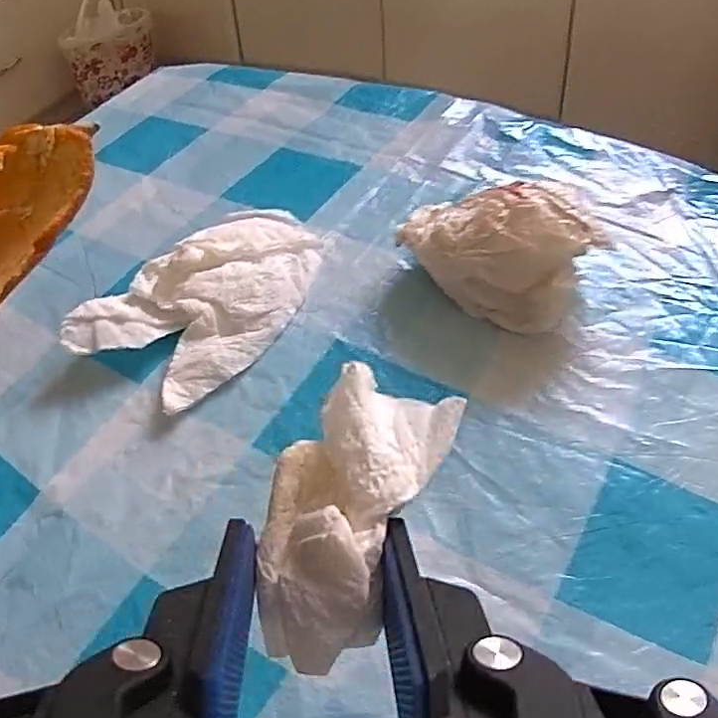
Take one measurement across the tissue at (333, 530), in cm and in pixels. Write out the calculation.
Physical size ≈ 5.8 cm
Opposite edges: (284, 657), (387, 395)
Apparent size = √((387 − 284)² + (657 − 395)²) = 282 px
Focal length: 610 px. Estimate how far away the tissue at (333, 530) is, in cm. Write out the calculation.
Distance from the camera = focal length × physical size ÷ apparent size = 610 × 5.8 ÷ 282 = 12.5 cm
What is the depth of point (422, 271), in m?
0.256
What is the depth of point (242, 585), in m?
0.098
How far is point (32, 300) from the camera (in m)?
0.270
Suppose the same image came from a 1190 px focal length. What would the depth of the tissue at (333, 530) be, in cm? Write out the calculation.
Distance from the camera = focal length × physical size ÷ apparent size = 1190 × 5.8 ÷ 282 = 24.5 cm
